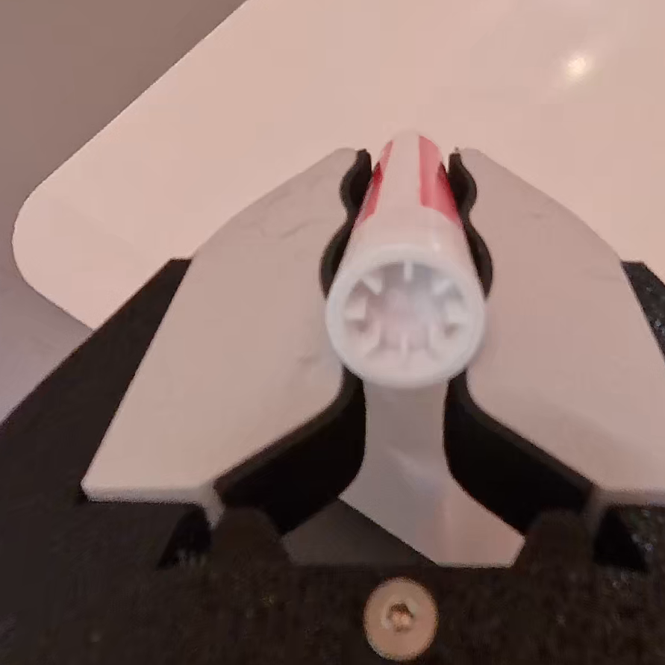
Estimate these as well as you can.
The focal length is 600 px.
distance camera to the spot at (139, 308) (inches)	3.5
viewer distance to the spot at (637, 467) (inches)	2.6
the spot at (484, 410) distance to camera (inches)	2.8
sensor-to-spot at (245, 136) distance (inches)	6.9
